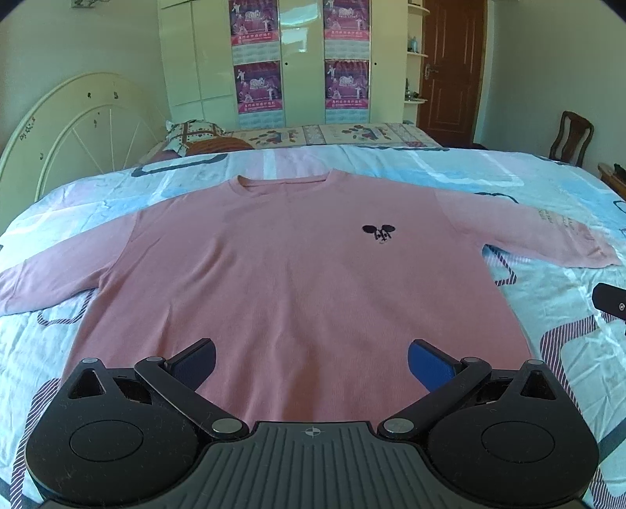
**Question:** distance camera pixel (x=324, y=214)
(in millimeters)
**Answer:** It's roughly 415mm from the lens.

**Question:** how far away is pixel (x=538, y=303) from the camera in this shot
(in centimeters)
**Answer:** Depth: 28.1cm.

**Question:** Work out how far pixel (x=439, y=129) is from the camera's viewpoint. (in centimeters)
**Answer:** 289.0cm or so.

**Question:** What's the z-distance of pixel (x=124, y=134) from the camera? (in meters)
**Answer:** That's 1.306m.

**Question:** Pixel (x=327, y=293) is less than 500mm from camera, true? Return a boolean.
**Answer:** True

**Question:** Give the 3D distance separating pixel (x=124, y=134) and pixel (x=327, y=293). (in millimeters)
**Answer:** Roughly 1716mm.

